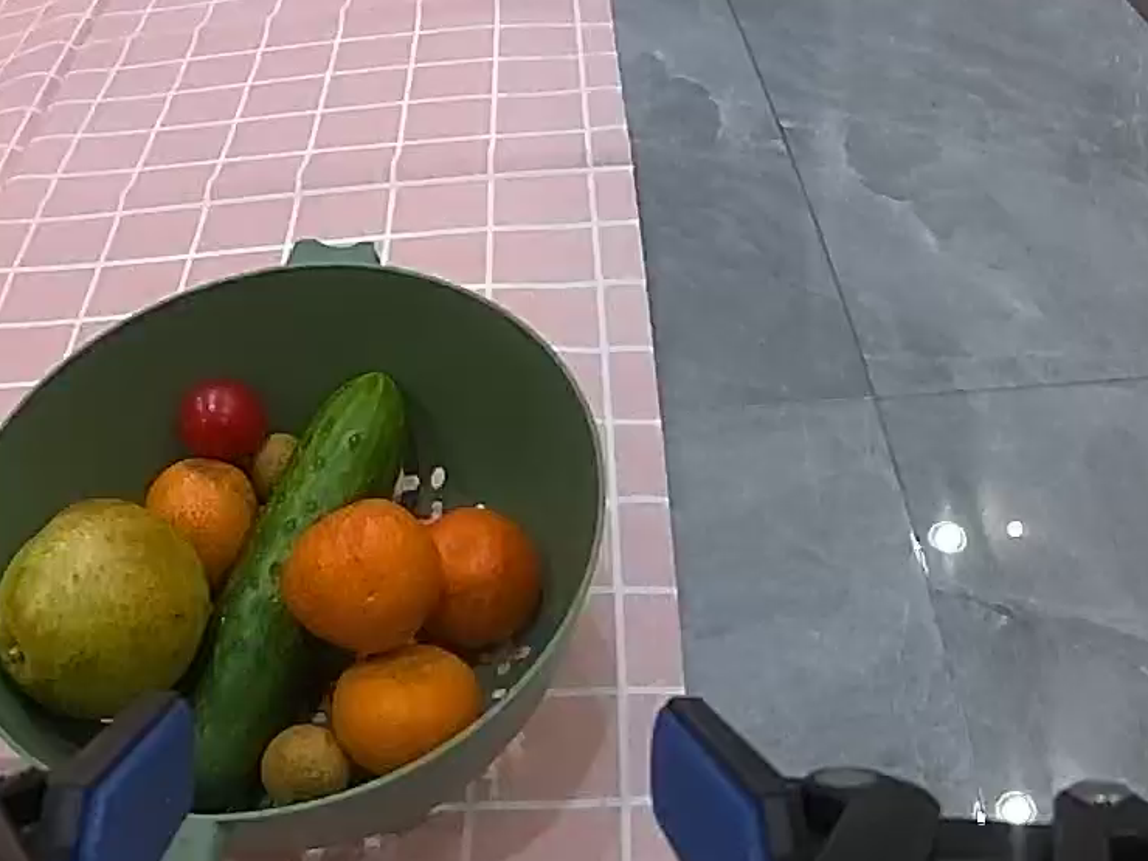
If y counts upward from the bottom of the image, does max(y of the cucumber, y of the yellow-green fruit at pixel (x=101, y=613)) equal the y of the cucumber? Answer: Yes.
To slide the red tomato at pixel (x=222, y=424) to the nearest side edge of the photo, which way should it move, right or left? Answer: Left.
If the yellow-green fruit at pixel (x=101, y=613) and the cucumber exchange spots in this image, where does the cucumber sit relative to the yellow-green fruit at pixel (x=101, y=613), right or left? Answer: Left.
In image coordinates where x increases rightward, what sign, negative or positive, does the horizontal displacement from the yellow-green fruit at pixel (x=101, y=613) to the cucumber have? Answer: Positive.
